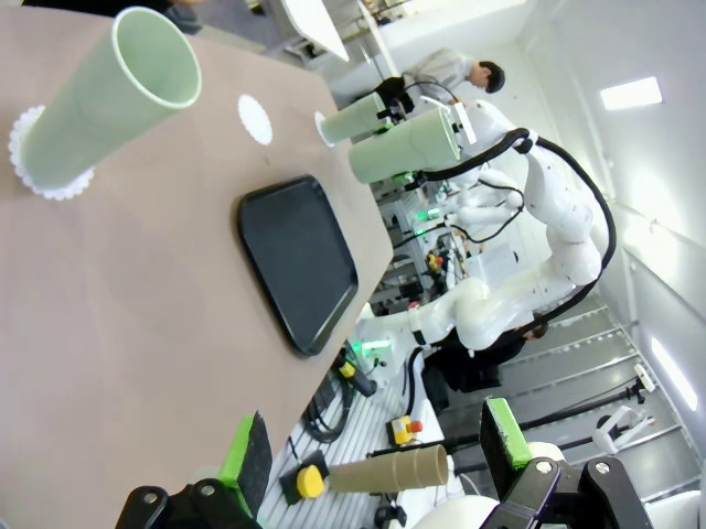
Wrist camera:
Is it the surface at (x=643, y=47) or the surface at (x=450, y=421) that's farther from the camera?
surface at (x=450, y=421)
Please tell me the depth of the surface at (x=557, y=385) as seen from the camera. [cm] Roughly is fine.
374
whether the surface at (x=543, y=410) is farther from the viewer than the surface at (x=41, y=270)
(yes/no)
yes
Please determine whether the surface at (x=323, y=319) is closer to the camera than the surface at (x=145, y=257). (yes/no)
no
